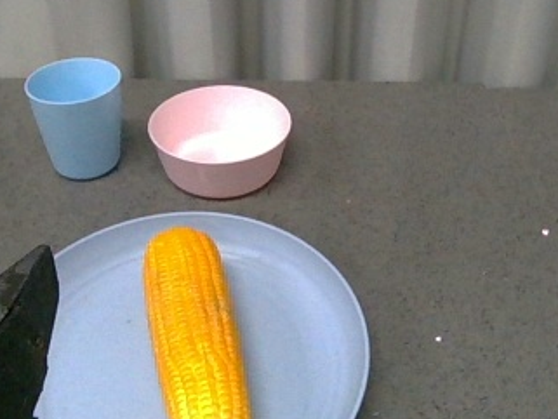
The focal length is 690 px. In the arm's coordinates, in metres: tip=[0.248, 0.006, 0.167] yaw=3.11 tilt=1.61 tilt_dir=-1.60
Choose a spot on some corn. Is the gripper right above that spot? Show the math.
Corn: pixel (197, 343)
Going straight down, the gripper lands: below the image
Gap right in the image ≈ -0.053 m
Gap up in the image ≈ 0.195 m
Image right, in the arm's axes = (cos(yaw), sin(yaw)) = (cos(3.11), sin(3.11)) = (-1.000, 0.032)
Image up, in the arm's axes = (-sin(yaw), cos(yaw)) = (-0.032, -1.000)
Move = gap right × image right + gap up × image up = -0.053 × (-1.000, 0.032) + 0.195 × (-0.032, -1.000) = (0.047, -0.197) m
New position = tip + move = (0.248, 0.006) + (0.047, -0.197) = (0.295, -0.191) m
Distance to move = √(0.047² + (-0.197)²) = 0.203 m
Lined up (within 0.02 m)? 0.203 ≥ 0.02, so no
